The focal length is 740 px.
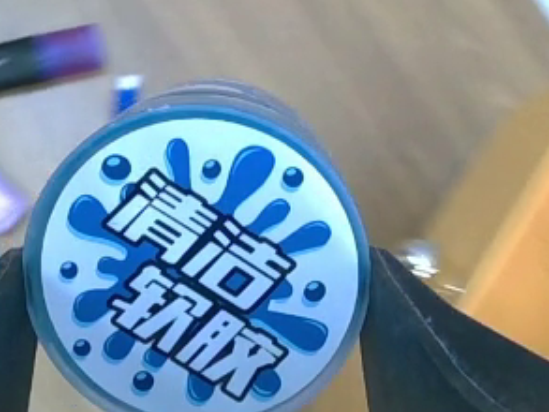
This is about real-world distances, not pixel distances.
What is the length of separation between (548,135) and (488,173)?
0.038 m

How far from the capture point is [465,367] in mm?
88

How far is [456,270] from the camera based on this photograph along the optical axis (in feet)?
0.951

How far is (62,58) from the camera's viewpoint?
0.405 m

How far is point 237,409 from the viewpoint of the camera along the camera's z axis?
13.7 centimetres

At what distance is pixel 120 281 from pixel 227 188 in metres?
0.026

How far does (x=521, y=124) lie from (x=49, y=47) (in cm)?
25.2

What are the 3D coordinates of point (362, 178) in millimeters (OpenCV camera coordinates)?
(53, -17, 451)

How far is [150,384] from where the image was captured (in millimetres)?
135

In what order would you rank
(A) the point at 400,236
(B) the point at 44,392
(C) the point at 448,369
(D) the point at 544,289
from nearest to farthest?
1. (C) the point at 448,369
2. (D) the point at 544,289
3. (B) the point at 44,392
4. (A) the point at 400,236

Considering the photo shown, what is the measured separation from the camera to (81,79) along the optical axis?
42.2 centimetres

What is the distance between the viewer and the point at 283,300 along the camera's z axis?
132 millimetres

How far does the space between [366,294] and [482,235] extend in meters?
0.172

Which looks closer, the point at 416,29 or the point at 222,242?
the point at 222,242

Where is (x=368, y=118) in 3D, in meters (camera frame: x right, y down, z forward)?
(0.057, -0.054, 0.455)

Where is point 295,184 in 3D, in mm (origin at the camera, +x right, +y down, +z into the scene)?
(3, -4, 127)

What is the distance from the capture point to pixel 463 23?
0.475m

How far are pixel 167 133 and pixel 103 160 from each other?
0.012m

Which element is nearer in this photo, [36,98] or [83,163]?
[83,163]

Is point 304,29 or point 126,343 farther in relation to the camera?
point 304,29

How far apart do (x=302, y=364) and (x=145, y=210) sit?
4.0 cm

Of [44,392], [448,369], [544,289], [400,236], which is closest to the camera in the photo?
[448,369]

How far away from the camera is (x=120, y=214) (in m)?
0.127
